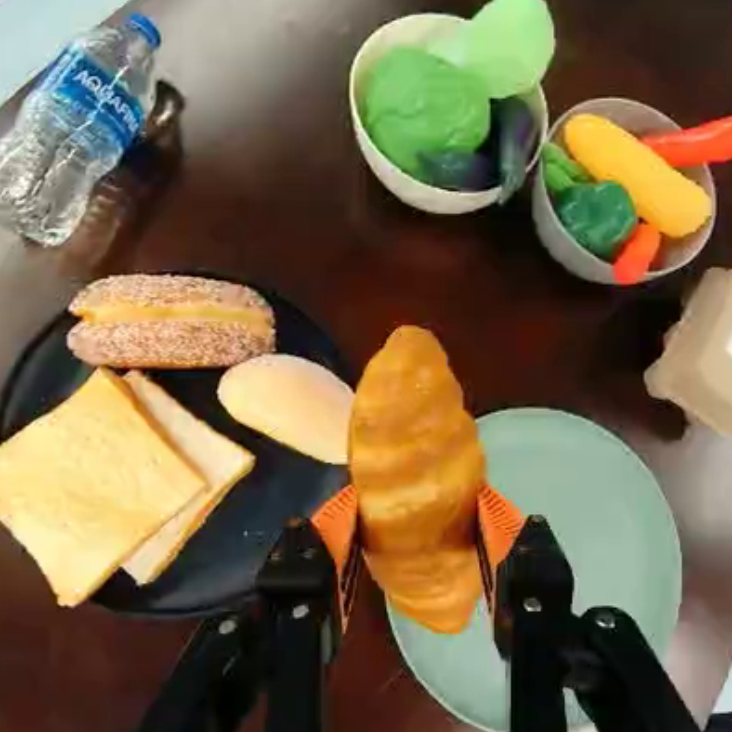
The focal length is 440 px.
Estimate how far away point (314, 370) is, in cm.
31.5
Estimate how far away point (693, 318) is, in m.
0.392
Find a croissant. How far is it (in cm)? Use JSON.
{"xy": [415, 433], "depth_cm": 16.9}
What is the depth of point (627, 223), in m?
0.364
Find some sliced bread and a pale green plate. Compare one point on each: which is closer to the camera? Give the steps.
Sliced bread: pixel (82, 489), depth ≈ 29.0 cm
Pale green plate: pixel (610, 532), depth ≈ 38.8 cm
Depths: 29.0 < 38.8
Answer: sliced bread
